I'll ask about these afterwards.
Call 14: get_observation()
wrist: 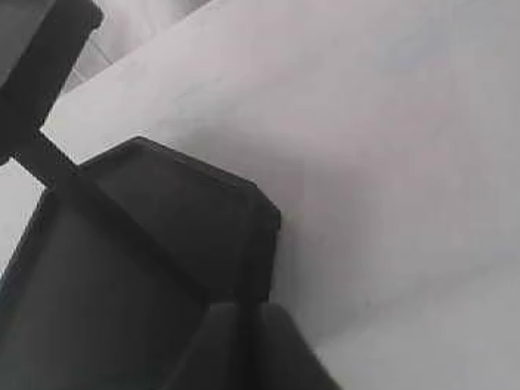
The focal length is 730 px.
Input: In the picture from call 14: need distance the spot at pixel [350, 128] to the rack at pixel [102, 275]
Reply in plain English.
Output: Around 178 millimeters.
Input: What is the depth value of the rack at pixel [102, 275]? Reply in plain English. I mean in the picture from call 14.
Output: I'd say 452 millimeters.
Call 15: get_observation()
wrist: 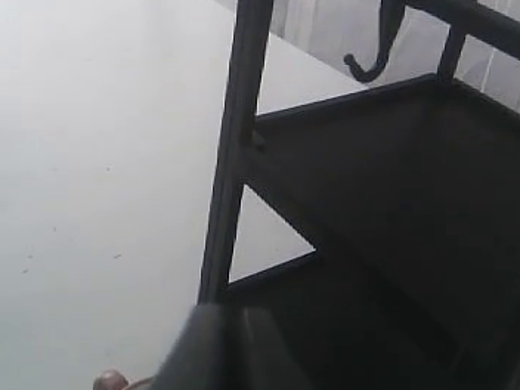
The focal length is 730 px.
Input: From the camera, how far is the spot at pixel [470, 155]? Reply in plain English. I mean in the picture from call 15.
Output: Roughly 484 millimeters from the viewpoint.
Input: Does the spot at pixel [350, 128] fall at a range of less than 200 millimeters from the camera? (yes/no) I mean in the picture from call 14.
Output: no
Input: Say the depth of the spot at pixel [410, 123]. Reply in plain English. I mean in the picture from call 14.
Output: Roughly 413 millimeters.
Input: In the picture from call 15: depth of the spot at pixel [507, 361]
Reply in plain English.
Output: Around 335 millimeters.
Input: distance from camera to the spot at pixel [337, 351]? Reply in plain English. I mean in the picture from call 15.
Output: Looks like 538 millimeters.
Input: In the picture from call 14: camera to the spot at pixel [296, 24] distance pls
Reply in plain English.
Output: About 582 millimeters.
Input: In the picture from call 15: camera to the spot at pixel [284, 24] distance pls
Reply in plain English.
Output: Around 1276 millimeters.
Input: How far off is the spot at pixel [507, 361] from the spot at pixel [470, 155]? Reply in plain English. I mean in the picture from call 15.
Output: It comes to 181 millimeters.
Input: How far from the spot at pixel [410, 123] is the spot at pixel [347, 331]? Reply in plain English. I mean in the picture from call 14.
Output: roughly 137 millimeters
